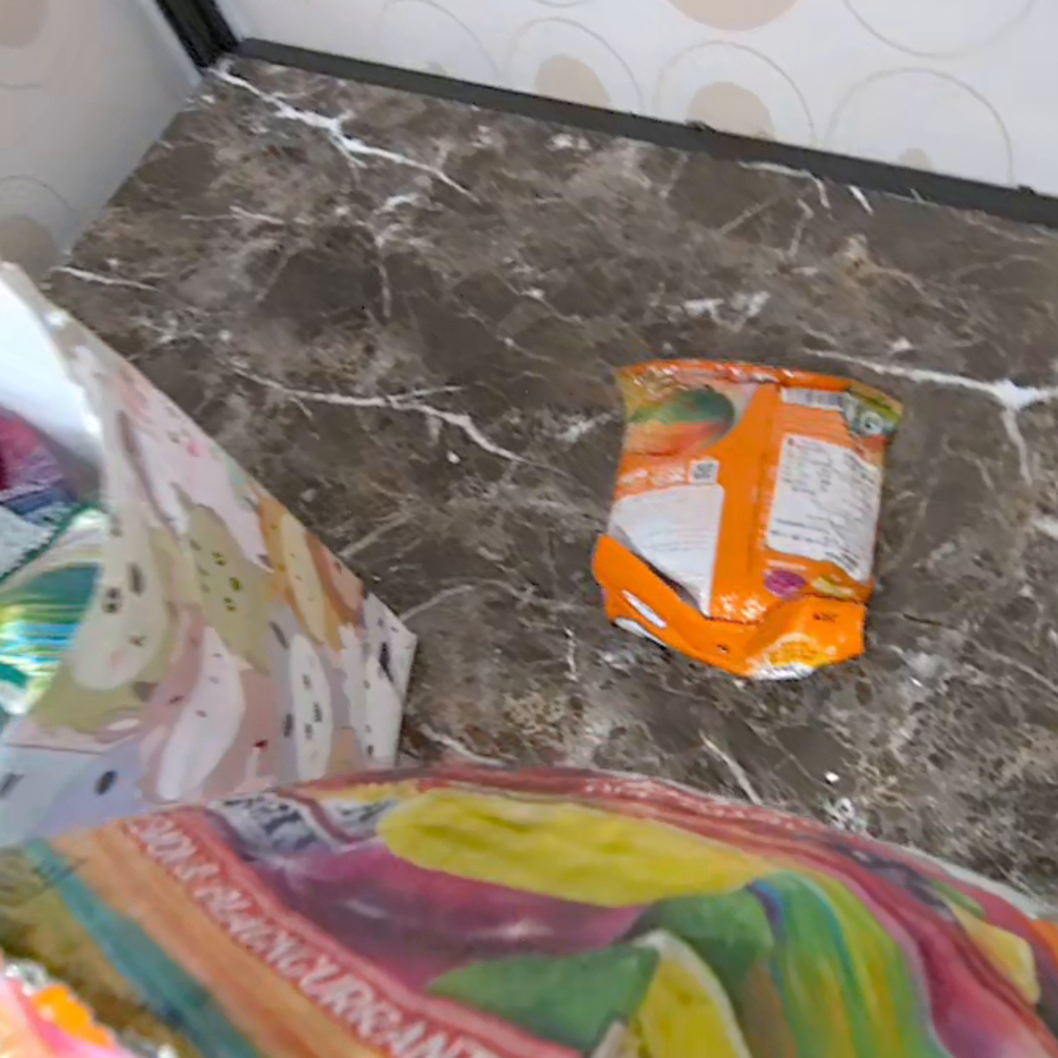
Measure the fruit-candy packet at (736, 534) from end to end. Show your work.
Physical size ≈ 14.1 cm
Endpoints: (715, 665), (764, 365)
Size in the image = √((764 − 715)² + (665 − 365)²) = 304 px
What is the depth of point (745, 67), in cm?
60.0
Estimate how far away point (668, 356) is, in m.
0.554
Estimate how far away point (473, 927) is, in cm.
10.7
